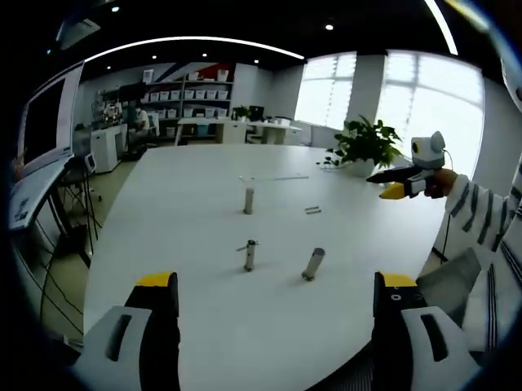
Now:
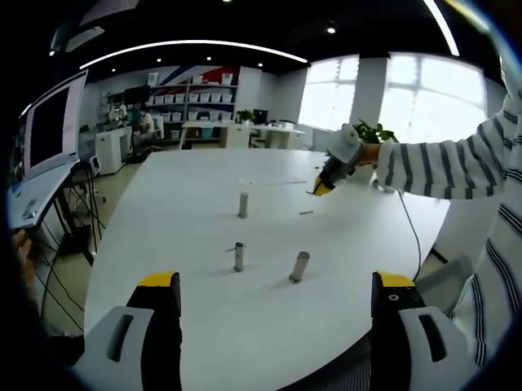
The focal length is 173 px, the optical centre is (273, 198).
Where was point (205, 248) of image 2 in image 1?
[210, 246]
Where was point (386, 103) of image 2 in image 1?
[383, 99]
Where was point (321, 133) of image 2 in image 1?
[319, 130]
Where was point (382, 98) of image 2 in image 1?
[379, 94]
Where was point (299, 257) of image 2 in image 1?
[314, 253]
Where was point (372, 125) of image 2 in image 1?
[371, 122]
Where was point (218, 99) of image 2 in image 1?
[213, 96]
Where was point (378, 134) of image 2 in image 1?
[378, 130]
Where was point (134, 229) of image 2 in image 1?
[133, 228]
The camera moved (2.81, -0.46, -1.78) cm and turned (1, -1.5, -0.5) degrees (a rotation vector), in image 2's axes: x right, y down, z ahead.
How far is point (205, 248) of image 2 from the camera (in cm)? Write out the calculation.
Match in image 1: (210, 246)
Lens distortion: too large to triangulate
Depth by eye ≈ 32.8 cm
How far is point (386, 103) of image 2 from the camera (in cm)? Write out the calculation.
Match in image 1: (383, 99)
Lens distortion: too large to triangulate
Depth by eye ≈ 197.9 cm
